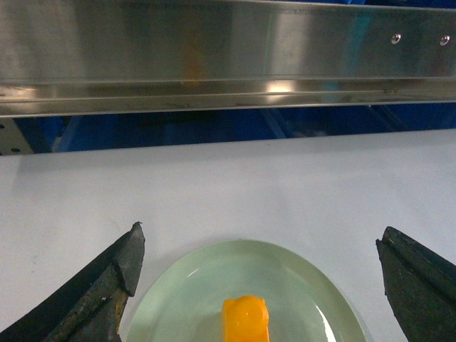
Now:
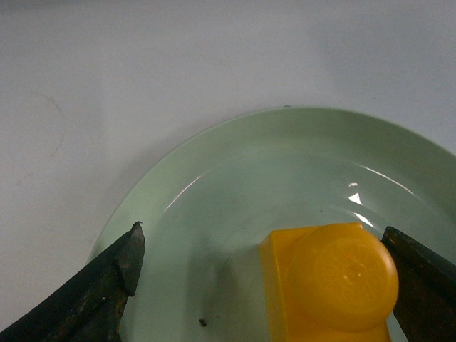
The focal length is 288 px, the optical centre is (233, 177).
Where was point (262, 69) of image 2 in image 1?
[231, 212]
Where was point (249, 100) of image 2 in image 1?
[222, 230]
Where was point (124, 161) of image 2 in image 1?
[151, 260]
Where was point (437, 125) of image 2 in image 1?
[322, 251]
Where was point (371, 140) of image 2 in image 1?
[281, 259]
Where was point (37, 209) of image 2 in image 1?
hidden
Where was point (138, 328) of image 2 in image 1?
out of view
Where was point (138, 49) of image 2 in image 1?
[163, 195]
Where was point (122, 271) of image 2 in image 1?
on the gripper
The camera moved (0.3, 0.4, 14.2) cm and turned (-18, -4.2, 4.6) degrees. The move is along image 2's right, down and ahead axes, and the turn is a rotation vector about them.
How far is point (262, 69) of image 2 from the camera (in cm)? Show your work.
In image 1: (231, 212)
Lens distortion: small
Corrected for the turn = (231, 212) rotated by (18, 4.2, -4.6) degrees = (252, 120)
Shift in y = 120 - 69 = 51 px
Pixels from centre = 120 - 177 = -57 px
Depth = (focal length * move down - pixels from centre * move ahead) / shift = (288 * 0.4 - (-57) * 14.2) / 51 = (115.2 - (-809.4)) / 51 = 924.6 / 51 = 18.1 cm
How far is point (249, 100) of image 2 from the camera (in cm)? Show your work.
In image 1: (222, 230)
Lens distortion: small
Corrected for the turn = (222, 230) rotated by (18, 4.2, -4.6) degrees = (244, 139)
Shift in y = 139 - 100 = 39 px
Pixels from centre = 139 - 177 = -38 px
Depth = (focal length * move down - pixels from centre * move ahead) / shift = (288 * 0.4 - (-38) * 14.2) / 39 = (115.2 - (-539.6)) / 39 = 654.8 / 39 = 16.8 cm
